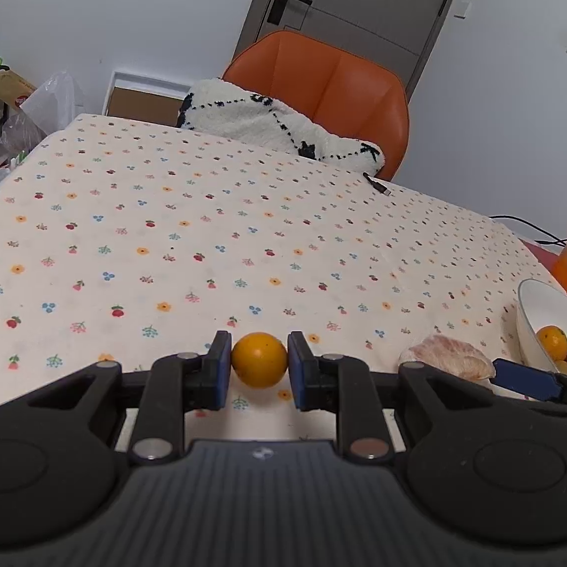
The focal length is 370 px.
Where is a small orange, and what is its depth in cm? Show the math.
Location: (259, 358)
Edge pixels: (259, 332), (259, 388)
Apparent size = 388 - 332 = 56 px
Actual size: about 2.3 cm
Depth = focal length * actual size / apparent size = 370 * 2.3 / 56 = 15.2 cm
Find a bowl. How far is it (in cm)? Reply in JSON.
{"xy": [534, 304], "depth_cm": 31.2}
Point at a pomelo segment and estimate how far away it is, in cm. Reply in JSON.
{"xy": [444, 356], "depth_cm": 20.8}
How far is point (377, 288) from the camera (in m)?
0.282
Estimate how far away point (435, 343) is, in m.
0.223
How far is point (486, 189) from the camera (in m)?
1.167
